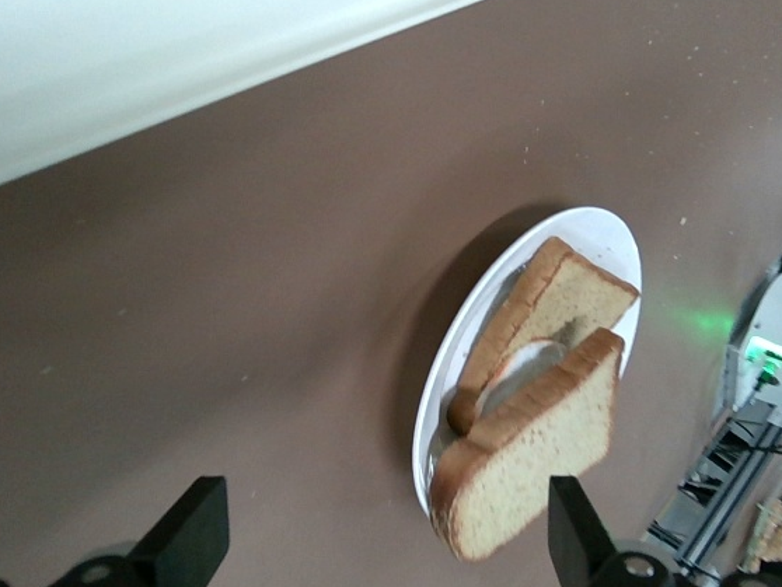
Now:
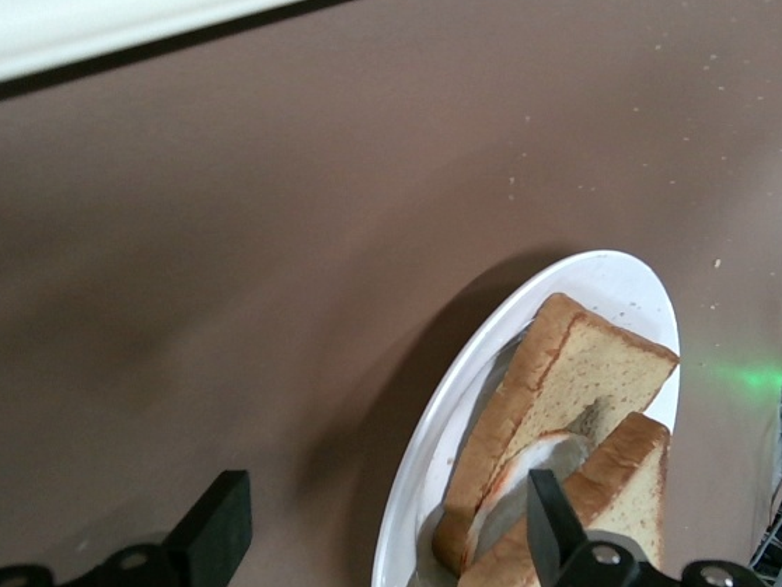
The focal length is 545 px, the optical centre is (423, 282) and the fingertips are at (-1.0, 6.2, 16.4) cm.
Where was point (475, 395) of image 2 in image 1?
[487, 308]
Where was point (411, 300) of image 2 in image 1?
[448, 236]
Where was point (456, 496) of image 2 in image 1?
[467, 379]
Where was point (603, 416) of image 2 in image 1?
[578, 331]
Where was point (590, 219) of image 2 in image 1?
[583, 180]
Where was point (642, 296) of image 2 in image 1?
[616, 243]
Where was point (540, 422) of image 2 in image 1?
[532, 330]
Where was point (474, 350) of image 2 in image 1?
[491, 276]
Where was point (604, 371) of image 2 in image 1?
[582, 297]
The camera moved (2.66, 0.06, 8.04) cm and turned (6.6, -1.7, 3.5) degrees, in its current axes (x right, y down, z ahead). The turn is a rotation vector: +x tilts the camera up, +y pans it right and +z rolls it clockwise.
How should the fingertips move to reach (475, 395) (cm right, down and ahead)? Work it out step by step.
Same point in image 1: (487, 308)
Lens distortion: small
Corrected for the turn = (487, 308) rotated by (-6.6, 1.7, -3.5) degrees = (508, 367)
Disparity in x = 508 - 475 = 33 px
Pixels from centre = 508 - 423 = 85 px
Depth = (focal length × move right - pixels from centre × move ahead) / disparity = (545 × 2.66 - 85 × 8.04) / 33 = (1449.7 - 683.4) / 33 = 766.3 / 33 = 23.2 cm
Right of the camera = (x - centre x) × depth / focal length = (475 - 423) × 23.2 / 545 = 2.2 cm
Down from the camera = (y - centre y) × depth / focal length = (395 - 282) × 23.2 / 545 = 4.8 cm
Offset = (right, down, depth) - fingertips = (2.2, 4.8, 23.2) - (-1.0, 6.2, 16.4) = (3.2, -1.4, 6.8) cm
Between the fingers? no
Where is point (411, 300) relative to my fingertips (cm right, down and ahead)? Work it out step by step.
Same point in image 1: (448, 236)
Lens distortion: small
Corrected for the turn = (448, 236) rotated by (-6.6, 1.7, -3.5) degrees = (463, 297)
Disparity in x = 463 - 411 = 52 px
Pixels from centre = 463 - 423 = 40 px
Depth = (focal length × move right - pixels from centre × move ahead) / disparity = (545 × 2.66 - 40 × 8.04) / 52 = (1449.7 - 321.6) / 52 = 1128.1 / 52 = 21.7 cm
Right of the camera = (x - centre x) × depth / focal length = (411 - 423) × 21.7 / 545 = -0.5 cm
Down from the camera = (y - centre y) × depth / focal length = (300 - 282) × 21.7 / 545 = 0.7 cm
Offset = (right, down, depth) - fingertips = (-0.5, 0.7, 21.7) - (-1.0, 6.2, 16.4) = (0.5, -5.5, 5.3) cm
Between the fingers? no
